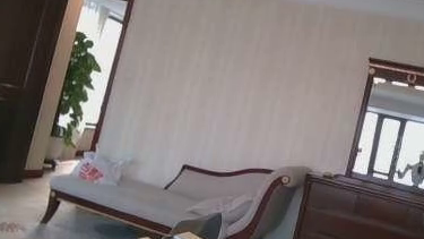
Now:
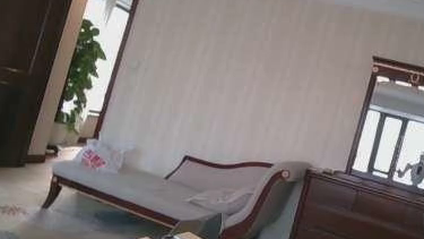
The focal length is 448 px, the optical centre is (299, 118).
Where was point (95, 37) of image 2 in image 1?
[89, 50]
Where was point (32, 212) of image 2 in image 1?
[30, 228]
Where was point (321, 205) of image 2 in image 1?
[323, 210]
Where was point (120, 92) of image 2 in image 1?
[116, 103]
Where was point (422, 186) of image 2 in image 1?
[423, 186]
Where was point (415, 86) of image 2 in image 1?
[412, 86]
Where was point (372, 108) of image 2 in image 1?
[370, 109]
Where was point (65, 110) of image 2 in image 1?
[61, 124]
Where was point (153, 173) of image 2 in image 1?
[152, 184]
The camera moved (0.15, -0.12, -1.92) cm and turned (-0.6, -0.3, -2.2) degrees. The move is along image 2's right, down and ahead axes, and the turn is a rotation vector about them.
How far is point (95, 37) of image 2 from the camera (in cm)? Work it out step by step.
Same point in image 1: (89, 50)
Lens distortion: small
With the camera's turn undone = (89, 50) rotated by (0.6, 0.3, 2.2) degrees = (94, 37)
Shift in x = 94 - 95 = -1 px, too small to triangulate
Depth by eye: about 502.9 cm
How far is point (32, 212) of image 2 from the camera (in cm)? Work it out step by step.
Same point in image 1: (30, 228)
Lens distortion: small
With the camera's turn undone = (30, 228) rotated by (0.6, 0.3, 2.2) degrees = (30, 212)
Shift in x = 30 - 32 = -2 px, too small to triangulate
Depth by eye: about 314.3 cm
